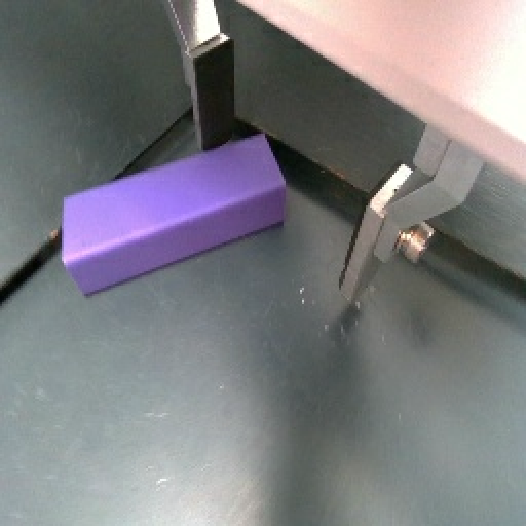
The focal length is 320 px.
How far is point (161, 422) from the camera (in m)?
0.122
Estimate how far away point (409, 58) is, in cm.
6.1
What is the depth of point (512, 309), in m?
0.140
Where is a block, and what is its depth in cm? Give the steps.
Position in the image: (116, 233)
Edges: (61, 250), (282, 177)
Size in pixels = √((282 − 61)² + (250 − 177)²) = 233 px
Physical size ≈ 10.0 cm
Depth = focal length × physical size ÷ size in pixels = 320 × 10.0 ÷ 233 = 13.7 cm
